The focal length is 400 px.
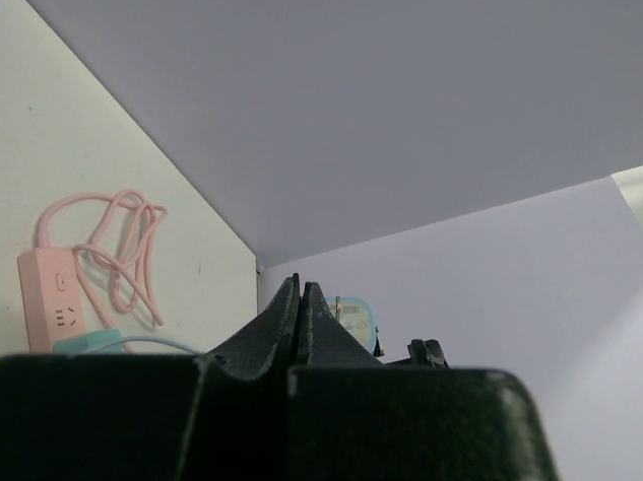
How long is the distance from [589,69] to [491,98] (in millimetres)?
160

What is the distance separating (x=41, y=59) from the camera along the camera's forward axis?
489 millimetres

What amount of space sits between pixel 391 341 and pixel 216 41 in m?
0.67

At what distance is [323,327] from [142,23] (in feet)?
1.90

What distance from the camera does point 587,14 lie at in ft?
1.89

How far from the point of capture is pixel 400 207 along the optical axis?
92.3 centimetres

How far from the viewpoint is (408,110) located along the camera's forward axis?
686 mm

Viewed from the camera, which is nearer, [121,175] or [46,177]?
[46,177]

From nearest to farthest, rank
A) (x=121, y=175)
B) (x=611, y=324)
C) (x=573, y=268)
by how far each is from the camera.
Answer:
(x=121, y=175)
(x=611, y=324)
(x=573, y=268)

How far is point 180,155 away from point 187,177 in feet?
0.18

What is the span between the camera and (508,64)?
2.075ft

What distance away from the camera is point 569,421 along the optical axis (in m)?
0.71

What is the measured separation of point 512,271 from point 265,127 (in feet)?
2.01

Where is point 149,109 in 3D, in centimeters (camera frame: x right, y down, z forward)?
(-27.5, -21.1, 63.3)

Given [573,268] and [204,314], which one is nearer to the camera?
[204,314]

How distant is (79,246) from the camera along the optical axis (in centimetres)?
44.0

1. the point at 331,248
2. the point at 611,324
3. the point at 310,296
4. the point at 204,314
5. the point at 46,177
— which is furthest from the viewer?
the point at 331,248

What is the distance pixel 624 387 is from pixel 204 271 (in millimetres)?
795

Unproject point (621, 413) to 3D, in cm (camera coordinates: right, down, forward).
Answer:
(52.8, 30.5, 69.3)

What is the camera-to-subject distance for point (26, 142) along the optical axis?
439 mm

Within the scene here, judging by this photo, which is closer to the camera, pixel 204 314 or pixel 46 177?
pixel 46 177

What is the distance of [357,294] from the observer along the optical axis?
968 mm

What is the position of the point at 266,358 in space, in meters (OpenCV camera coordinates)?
(-0.011, 0.023, 0.077)
